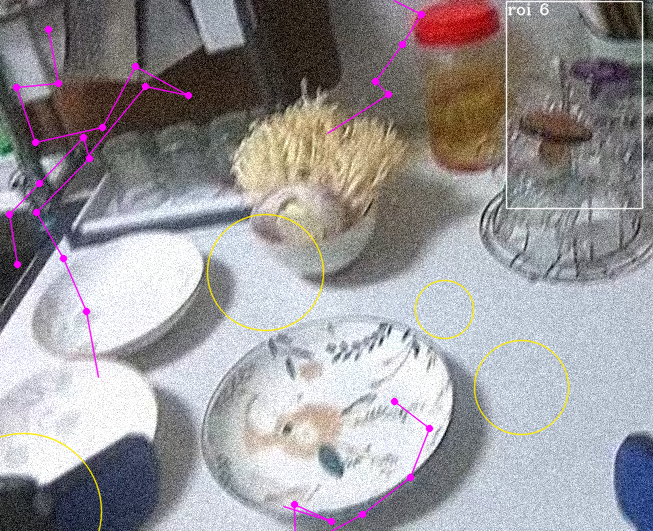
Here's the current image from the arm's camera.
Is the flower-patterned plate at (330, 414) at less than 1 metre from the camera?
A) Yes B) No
A
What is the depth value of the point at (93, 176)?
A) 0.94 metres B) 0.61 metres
A
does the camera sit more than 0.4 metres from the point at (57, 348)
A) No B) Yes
B
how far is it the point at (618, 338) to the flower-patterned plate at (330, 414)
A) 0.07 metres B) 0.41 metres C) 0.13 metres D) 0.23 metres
D
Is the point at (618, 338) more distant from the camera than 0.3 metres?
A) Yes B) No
A
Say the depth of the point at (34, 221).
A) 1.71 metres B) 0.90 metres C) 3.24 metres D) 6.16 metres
B
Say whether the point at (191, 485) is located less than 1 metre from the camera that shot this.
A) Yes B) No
A
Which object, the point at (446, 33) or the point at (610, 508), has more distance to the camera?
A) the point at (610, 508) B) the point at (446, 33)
B
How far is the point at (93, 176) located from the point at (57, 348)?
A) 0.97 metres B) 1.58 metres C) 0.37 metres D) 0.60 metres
C
